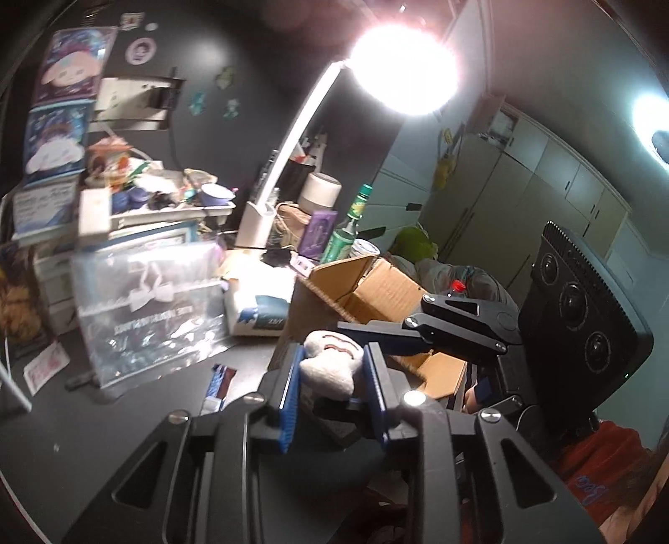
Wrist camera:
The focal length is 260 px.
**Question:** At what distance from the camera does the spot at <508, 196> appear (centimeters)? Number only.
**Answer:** 209.3

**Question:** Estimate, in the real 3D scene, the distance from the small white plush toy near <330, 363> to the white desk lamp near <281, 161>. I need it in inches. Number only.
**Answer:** 16.2

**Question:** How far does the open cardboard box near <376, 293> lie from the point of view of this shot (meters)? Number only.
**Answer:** 0.377

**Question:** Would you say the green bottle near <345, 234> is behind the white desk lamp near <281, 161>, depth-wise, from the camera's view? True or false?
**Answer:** True.

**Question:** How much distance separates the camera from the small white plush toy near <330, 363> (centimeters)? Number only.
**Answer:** 10.6

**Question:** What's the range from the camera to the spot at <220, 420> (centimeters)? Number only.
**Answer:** 6.7

